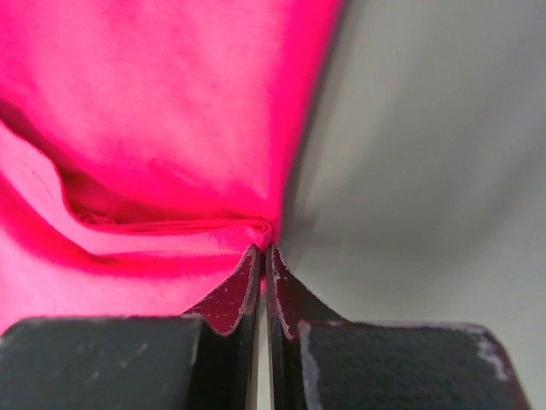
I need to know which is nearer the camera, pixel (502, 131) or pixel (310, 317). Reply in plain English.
The closer one is pixel (310, 317).
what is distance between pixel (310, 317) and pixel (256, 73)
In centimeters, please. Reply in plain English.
That's roughly 10 cm.
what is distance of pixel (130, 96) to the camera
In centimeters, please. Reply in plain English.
I'd say 15 cm.
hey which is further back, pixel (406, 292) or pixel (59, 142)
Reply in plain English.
Probably pixel (59, 142).
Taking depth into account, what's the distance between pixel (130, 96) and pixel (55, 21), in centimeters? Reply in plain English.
It comes to 5 cm.
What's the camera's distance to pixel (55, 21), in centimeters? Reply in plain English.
Around 15 cm.
